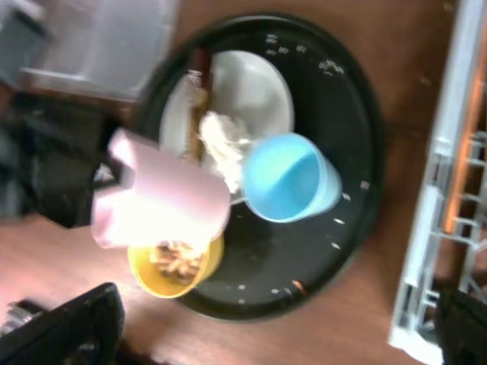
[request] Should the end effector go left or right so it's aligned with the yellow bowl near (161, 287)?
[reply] left
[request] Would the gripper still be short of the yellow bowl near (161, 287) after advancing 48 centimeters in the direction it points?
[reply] nope
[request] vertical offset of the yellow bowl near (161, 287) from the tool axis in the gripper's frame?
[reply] 20.2 centimeters down
